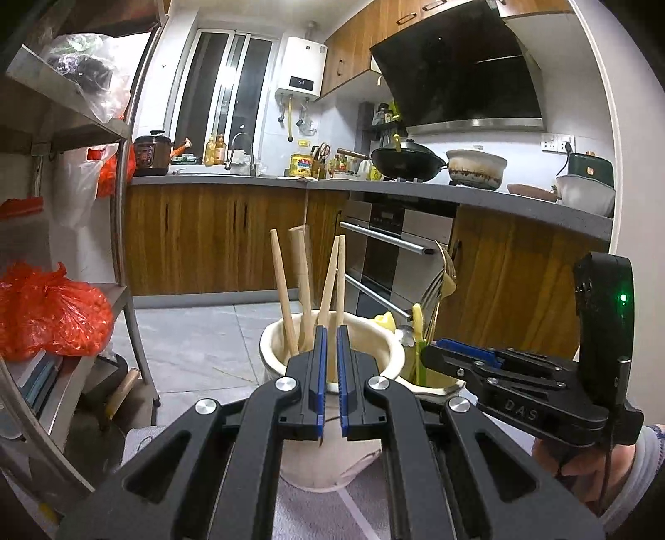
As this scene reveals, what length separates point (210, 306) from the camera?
146.2 cm

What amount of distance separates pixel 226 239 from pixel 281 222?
1.135ft

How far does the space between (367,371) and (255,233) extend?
1.46 m

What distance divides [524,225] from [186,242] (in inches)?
58.82

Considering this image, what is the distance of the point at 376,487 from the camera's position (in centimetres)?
15.7

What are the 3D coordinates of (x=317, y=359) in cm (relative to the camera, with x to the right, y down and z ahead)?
(-0.5, 3.3, 9.5)

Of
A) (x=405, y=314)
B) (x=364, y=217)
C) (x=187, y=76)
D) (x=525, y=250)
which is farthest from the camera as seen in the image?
(x=187, y=76)

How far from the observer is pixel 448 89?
3.043 ft

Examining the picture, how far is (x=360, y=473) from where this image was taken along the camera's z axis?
0.17m

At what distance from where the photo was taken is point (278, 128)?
1.79 m

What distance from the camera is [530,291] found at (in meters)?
0.43

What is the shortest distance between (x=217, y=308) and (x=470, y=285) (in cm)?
137.7

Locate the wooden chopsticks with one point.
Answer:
(305,283)

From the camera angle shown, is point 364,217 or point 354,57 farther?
point 354,57

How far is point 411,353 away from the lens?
213mm

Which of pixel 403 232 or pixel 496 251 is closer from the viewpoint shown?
pixel 496 251

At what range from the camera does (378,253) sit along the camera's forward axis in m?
0.93

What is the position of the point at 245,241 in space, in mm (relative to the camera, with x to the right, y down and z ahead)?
(-494, -182, 1439)
